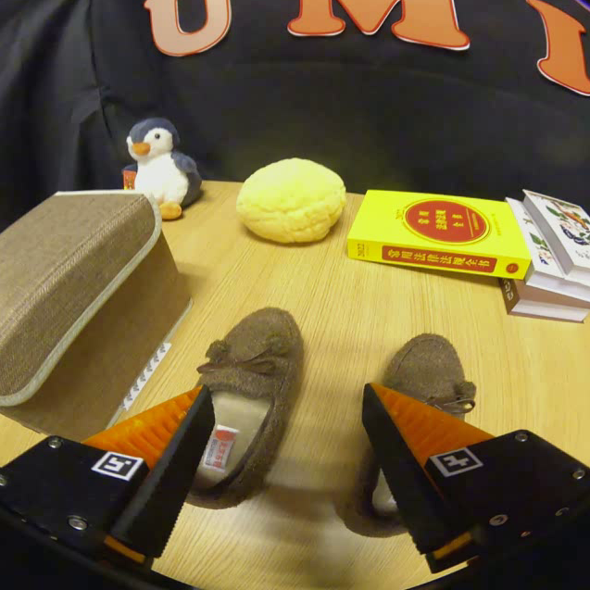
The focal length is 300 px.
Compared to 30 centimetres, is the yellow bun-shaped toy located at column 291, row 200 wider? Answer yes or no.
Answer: No.
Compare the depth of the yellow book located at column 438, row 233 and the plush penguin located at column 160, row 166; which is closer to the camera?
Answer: The yellow book.
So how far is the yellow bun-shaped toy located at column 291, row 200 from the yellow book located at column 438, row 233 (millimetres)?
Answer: 218 millimetres.
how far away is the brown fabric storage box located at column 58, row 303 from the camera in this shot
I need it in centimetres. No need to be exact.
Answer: 18 centimetres.
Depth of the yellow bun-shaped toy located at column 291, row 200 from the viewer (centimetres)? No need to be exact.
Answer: 43 centimetres.
